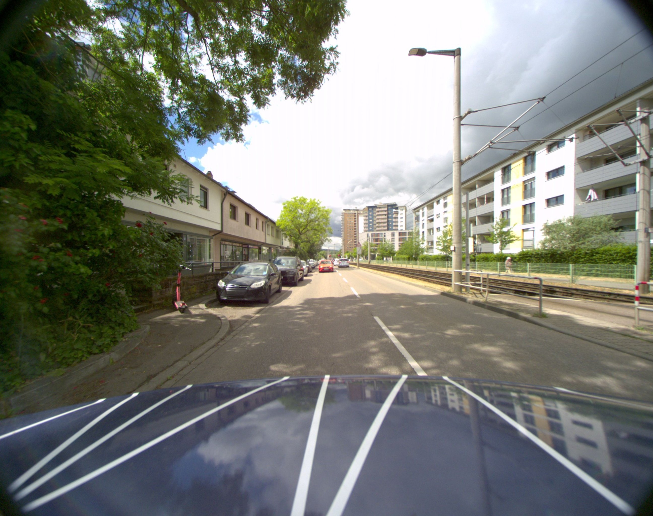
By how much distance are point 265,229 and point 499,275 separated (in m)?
23.9

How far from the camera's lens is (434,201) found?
47849 millimetres

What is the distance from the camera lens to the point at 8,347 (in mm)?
2561

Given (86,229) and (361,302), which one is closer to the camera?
(86,229)

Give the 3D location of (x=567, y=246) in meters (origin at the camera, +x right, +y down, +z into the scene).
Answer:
(17.36, -1.04, 16.63)

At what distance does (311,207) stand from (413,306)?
2299cm

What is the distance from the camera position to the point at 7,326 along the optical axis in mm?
2208

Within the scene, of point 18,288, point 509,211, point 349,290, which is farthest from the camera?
point 509,211

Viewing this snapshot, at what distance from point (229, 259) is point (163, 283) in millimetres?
16047

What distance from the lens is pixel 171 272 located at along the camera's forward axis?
439 centimetres

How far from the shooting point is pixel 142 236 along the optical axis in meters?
3.83

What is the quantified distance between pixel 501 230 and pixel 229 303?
1107 inches

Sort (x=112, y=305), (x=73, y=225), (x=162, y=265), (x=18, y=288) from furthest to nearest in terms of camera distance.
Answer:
(x=112, y=305)
(x=162, y=265)
(x=73, y=225)
(x=18, y=288)

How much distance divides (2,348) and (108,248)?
1402mm

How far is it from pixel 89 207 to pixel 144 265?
6.45 feet

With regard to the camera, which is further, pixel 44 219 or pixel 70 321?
pixel 70 321

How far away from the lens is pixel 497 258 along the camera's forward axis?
79.9 ft

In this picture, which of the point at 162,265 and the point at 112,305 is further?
the point at 112,305

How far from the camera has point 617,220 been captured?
1950cm

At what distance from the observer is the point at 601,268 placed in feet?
50.2

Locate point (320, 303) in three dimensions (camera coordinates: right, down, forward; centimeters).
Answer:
(-29, 163, 866)

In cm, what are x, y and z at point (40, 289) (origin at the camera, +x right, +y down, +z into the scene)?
(-309, 31, 247)

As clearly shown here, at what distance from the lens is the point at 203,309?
24.3ft
